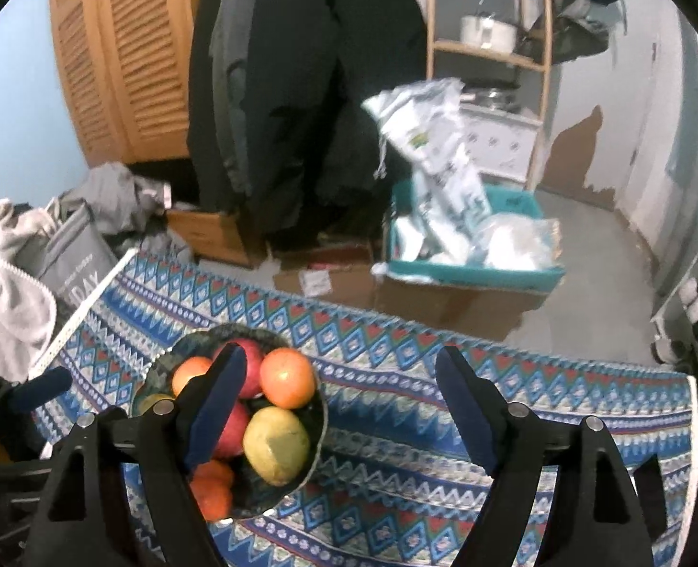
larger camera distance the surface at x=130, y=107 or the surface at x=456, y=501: the surface at x=130, y=107
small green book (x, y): small green book not visible
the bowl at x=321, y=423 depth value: 26.0 cm
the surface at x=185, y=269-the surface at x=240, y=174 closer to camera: the surface at x=185, y=269
